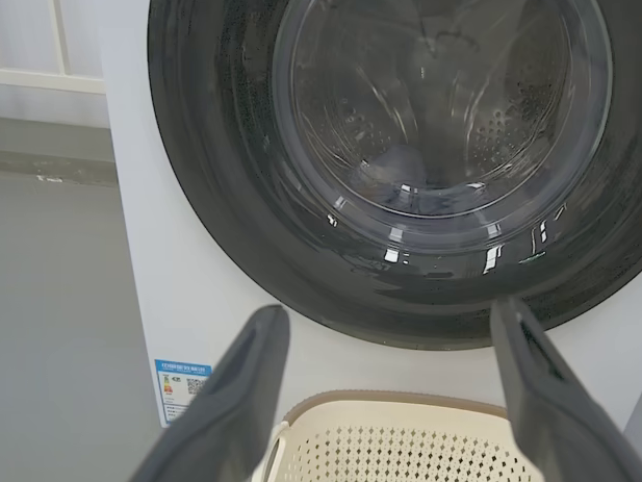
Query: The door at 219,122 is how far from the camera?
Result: 18 in
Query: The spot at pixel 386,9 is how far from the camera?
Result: 17 in
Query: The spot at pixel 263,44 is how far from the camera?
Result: 17 in
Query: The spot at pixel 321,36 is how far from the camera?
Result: 17 in
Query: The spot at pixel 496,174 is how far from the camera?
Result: 19 in
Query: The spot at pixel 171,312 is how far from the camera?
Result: 23 in
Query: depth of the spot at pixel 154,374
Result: 25 in
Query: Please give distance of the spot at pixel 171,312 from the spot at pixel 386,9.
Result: 15 in
